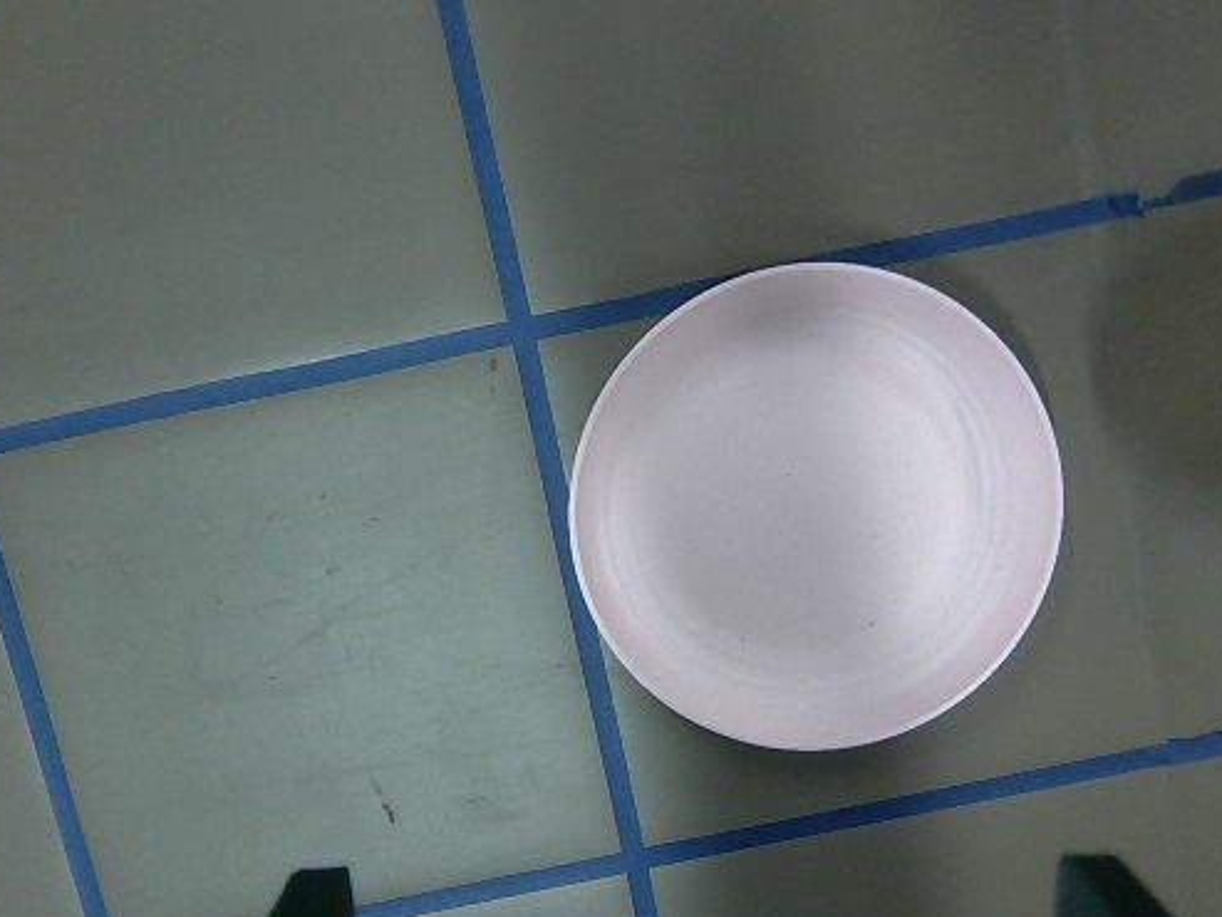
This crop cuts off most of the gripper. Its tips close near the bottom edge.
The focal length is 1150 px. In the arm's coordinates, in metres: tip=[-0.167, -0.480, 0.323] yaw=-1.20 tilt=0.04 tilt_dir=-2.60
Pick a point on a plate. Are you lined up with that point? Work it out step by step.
Plate: at (816, 539)
Spot straight below the gripper: (630, 502)
Error right in the picture ~ 0.080 m
Error up in the picture ~ -0.017 m
Picture right, in the arm's axes = (cos(yaw), sin(yaw)) = (cos(-1.20), sin(-1.20)) = (0.362, -0.932)
Picture up, in the arm's axes = (-sin(yaw), cos(yaw)) = (0.932, 0.362)
Move = error right * picture right + error up * picture up = 0.080 * (0.362, -0.932) + (-0.017) * (0.932, 0.362) = (0.013, -0.081) m
Target = tip + move = (-0.167, -0.480) + (0.013, -0.081) = (-0.154, -0.561) m
Length of the move = sqrt(0.013**2 + (-0.081)**2) = 0.082 m
Lined up (within 0.02 m)? 0.082 >= 0.02, so no
